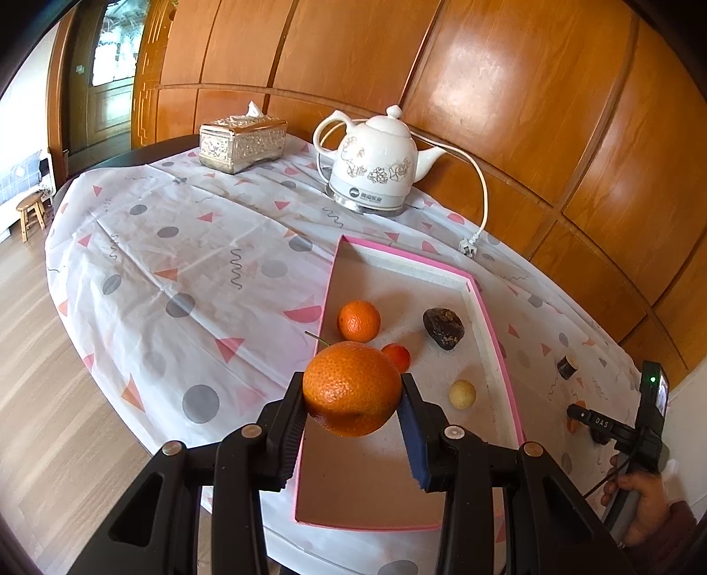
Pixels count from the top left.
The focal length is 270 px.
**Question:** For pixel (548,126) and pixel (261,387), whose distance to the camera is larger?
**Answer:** Pixel (548,126)

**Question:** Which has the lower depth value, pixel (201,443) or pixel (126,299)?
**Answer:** Pixel (201,443)

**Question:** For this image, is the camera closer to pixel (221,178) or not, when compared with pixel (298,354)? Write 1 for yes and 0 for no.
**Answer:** 0

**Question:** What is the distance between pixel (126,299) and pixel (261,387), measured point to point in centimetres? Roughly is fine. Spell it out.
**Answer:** Seventeen centimetres

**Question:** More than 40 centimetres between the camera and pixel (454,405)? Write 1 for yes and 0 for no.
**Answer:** 0

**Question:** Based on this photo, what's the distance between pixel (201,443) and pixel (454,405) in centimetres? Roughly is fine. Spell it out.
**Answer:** Twenty-one centimetres

